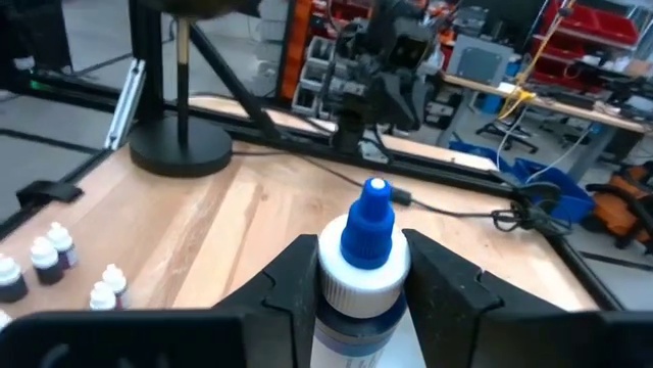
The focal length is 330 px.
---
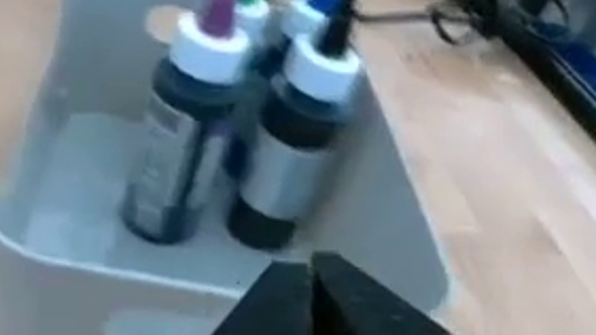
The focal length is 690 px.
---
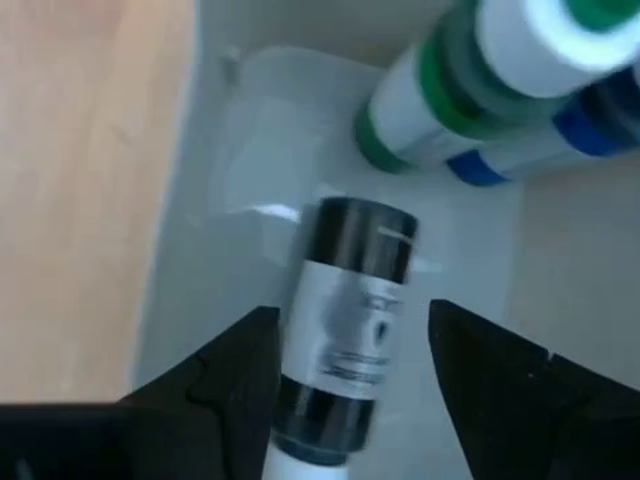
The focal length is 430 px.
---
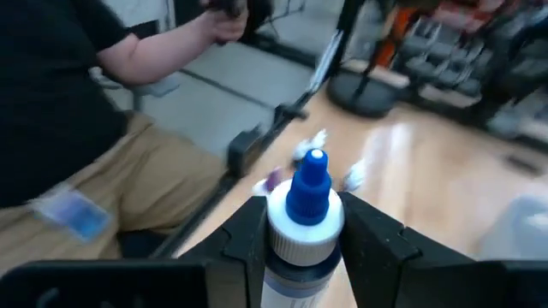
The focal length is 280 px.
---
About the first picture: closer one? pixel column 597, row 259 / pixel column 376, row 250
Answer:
pixel column 376, row 250
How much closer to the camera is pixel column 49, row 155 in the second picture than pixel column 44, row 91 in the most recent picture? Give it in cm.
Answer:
17.2
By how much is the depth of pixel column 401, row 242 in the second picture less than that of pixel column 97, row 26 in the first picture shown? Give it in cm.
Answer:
315.7
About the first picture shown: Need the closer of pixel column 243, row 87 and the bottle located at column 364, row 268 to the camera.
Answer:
bottle located at column 364, row 268
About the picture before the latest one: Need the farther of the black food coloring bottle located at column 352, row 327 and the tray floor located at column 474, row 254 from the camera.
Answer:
tray floor
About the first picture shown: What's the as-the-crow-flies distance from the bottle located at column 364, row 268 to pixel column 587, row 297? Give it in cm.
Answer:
53.7
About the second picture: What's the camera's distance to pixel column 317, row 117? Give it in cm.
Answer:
27.0
